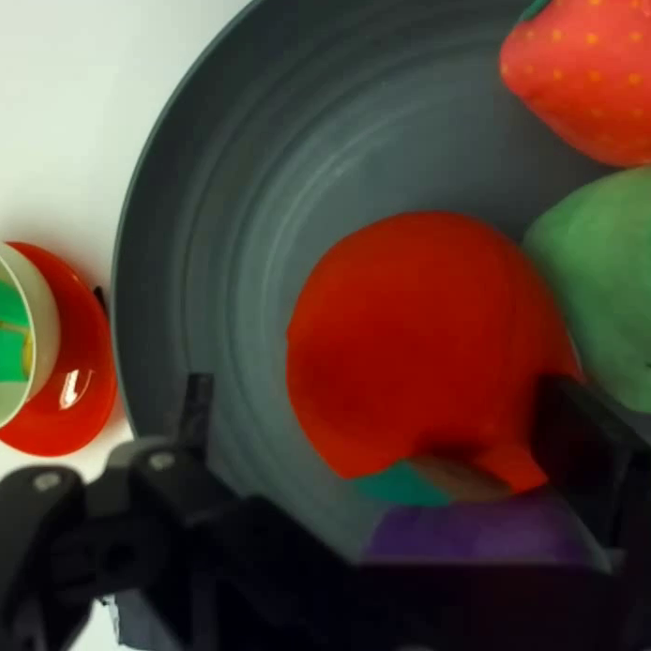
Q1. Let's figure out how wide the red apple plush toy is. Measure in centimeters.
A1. My estimate is 6.9 centimetres.

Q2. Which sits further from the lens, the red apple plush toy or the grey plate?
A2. It would be the grey plate.

